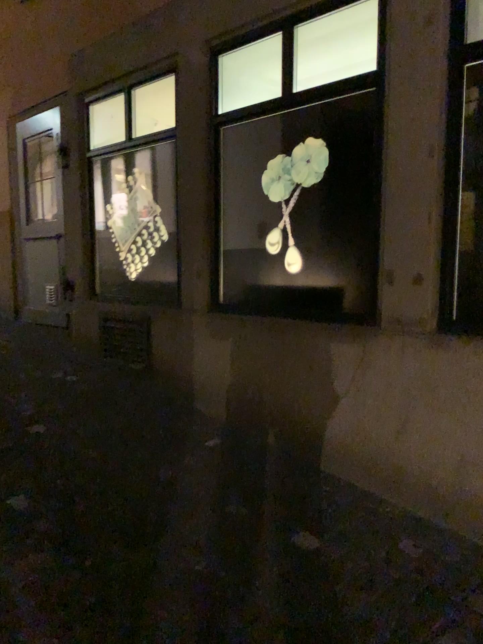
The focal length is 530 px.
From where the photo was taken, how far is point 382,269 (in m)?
2.52

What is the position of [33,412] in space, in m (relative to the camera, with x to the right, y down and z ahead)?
(-1.29, 0.61, 3.31)

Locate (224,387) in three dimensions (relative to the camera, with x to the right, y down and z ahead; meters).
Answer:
(-0.10, 0.45, 3.28)

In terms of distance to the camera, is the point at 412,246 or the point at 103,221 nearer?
the point at 412,246

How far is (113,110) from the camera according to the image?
159 inches

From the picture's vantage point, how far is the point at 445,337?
91.6 inches

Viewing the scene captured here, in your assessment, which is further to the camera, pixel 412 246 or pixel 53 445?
pixel 53 445

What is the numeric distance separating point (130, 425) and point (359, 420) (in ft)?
4.53

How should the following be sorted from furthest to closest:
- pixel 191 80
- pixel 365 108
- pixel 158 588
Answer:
pixel 191 80, pixel 365 108, pixel 158 588

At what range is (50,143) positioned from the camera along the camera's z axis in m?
4.65

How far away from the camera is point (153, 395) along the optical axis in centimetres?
372

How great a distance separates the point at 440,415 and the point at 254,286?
1.30 metres

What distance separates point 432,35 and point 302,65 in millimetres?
737

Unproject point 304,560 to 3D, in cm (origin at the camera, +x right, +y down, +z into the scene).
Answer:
(25, 96, 208)

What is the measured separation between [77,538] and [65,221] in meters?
3.21

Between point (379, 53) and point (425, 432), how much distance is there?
1.76 meters

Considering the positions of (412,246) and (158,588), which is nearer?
(158,588)

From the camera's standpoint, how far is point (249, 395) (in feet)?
10.3

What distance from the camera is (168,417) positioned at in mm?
3359

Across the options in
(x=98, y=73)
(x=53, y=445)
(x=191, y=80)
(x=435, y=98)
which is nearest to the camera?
(x=435, y=98)

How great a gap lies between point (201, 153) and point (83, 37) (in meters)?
1.73

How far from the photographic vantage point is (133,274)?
406 centimetres

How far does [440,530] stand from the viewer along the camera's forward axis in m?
2.34
